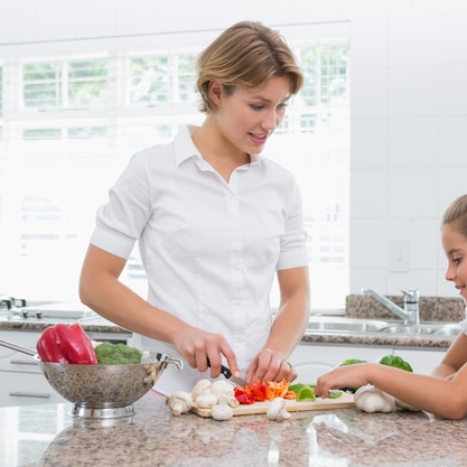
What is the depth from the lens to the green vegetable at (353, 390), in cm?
161.6
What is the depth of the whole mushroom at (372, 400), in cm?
150.4
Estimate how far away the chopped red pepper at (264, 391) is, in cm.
151.3
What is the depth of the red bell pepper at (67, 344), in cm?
138.9
